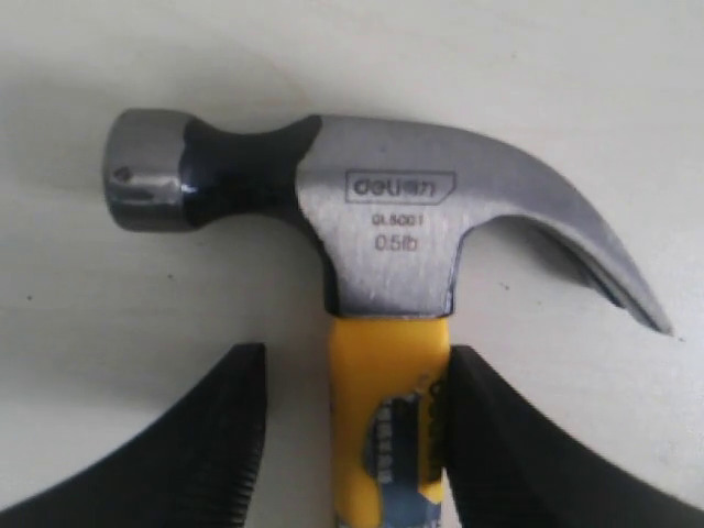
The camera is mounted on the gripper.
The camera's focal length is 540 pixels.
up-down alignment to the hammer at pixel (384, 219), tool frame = Up: 41 mm
